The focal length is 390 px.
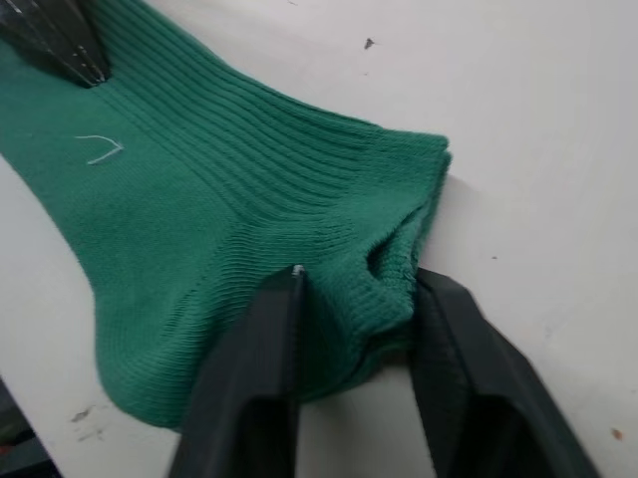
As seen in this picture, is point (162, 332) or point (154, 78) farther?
point (154, 78)

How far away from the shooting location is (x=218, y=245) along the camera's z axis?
10.5cm

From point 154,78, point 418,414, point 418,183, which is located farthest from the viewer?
point 154,78

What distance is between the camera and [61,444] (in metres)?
0.089

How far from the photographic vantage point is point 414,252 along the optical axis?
0.301 feet

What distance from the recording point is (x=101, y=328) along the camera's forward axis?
9.8cm

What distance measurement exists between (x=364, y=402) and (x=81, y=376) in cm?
7.0

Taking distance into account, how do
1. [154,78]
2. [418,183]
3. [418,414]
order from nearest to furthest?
[418,414]
[418,183]
[154,78]

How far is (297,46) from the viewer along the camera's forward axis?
15.3 cm

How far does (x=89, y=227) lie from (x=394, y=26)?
135 mm

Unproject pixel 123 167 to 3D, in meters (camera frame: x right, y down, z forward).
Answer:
(-0.064, -0.023, 0.125)

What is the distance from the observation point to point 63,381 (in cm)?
9.6

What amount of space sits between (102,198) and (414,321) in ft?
0.322

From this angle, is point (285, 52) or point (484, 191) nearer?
point (484, 191)

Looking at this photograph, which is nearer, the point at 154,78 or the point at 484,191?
the point at 484,191

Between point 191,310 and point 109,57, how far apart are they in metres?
0.120

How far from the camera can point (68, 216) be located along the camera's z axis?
116mm

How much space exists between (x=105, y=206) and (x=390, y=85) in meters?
0.103

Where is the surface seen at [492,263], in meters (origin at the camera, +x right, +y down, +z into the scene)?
(0.045, 0.006, 0.101)

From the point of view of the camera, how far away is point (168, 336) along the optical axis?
0.089 m

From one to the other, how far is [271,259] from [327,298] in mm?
21

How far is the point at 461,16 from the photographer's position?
0.156m

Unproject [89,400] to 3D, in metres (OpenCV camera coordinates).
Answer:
(-0.056, 0.039, 0.093)
